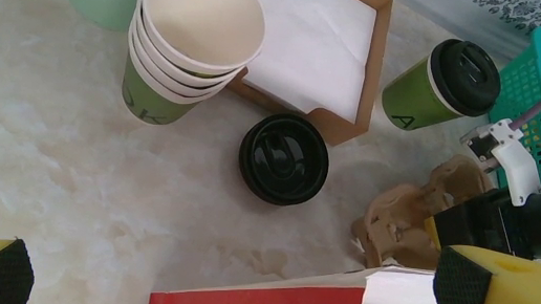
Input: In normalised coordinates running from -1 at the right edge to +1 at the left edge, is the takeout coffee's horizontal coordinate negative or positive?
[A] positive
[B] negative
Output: [B] negative
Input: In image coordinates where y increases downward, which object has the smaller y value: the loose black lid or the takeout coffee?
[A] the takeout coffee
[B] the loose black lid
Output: [A] the takeout coffee
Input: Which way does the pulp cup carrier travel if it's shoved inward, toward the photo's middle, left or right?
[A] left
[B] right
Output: [A] left
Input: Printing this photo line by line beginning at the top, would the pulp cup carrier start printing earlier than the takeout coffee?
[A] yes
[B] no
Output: [B] no
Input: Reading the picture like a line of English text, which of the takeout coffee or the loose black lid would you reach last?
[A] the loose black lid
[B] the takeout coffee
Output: [B] the takeout coffee
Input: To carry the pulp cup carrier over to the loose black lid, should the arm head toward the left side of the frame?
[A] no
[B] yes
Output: [B] yes
